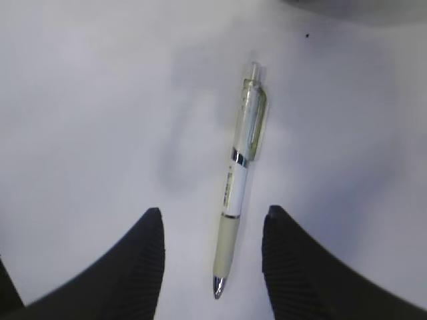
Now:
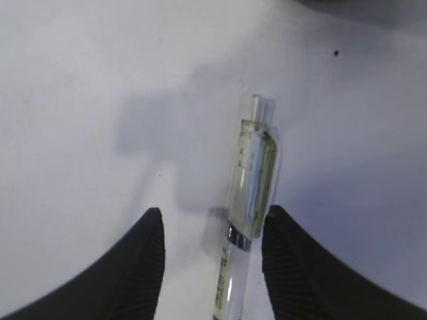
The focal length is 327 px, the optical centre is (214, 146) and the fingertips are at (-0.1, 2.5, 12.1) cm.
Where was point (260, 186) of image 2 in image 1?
[255, 124]
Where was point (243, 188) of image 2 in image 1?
[244, 124]
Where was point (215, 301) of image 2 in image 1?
[223, 202]
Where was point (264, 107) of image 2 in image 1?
[259, 72]
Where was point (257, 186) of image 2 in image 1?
[253, 123]
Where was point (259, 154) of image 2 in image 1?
[255, 102]
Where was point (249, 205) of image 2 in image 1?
[248, 135]
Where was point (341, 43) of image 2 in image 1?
[311, 29]
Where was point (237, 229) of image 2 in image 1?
[239, 152]
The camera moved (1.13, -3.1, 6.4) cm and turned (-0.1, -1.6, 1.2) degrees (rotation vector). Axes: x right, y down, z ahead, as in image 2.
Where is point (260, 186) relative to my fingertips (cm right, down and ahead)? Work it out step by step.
Match in image 1: (255, 124)
Lens distortion: small
With the camera's turn undone = (255, 124) rotated by (0.1, 1.6, -1.2) degrees = (264, 122)
Shift in y = 122 − 186 = -64 px
Pixels from centre = 122 − 146 = -24 px
Depth = (focal length × move down − pixels from centre × move ahead) ÷ shift = (327 × (-3.1) − (-24) × 6.4) ÷ (-64) = (-1013.7 − (-153.6)) ÷ (-64) = -860.1 ÷ (-64) = 13.4 cm
Right of the camera = (x − centre x) × depth ÷ focal length = (260 − 214) × 13.4 ÷ 327 = 1.9 cm
Down from the camera = (y − centre y) × depth ÷ focal length = (186 − 146) × 13.4 ÷ 327 = 1.6 cm
Offset = (right, down, depth) − fingertips = (1.9, 1.6, 13.4) − (-0.1, 2.5, 12.1) = (2.0, -0.9, 1.3) cm
Would closing now pinch that exact spot? no
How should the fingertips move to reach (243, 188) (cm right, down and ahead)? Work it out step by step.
Match in image 1: (244, 124)
Lens distortion: small
With the camera's turn undone = (244, 124) rotated by (0.1, 1.6, -1.2) degrees = (253, 123)
Shift in y = 123 − 188 = -65 px
Pixels from centre = 123 − 146 = -23 px
Depth = (focal length × move down − pixels from centre × move ahead) ÷ shift = (327 × (-3.1) − (-23) × 6.4) ÷ (-65) = (-1013.7 − (-147.2)) ÷ (-65) = -866.5 ÷ (-65) = 13.3 cm
Right of the camera = (x − centre x) × depth ÷ focal length = (243 − 214) × 13.3 ÷ 327 = 1.2 cm
Down from the camera = (y − centre y) × depth ÷ focal length = (188 − 146) × 13.3 ÷ 327 = 1.7 cm
Offset = (right, down, depth) − fingertips = (1.2, 1.7, 13.3) − (-0.1, 2.5, 12.1) = (1.3, -0.8, 1.2) cm
Would closing now pinch that exact spot? maybe
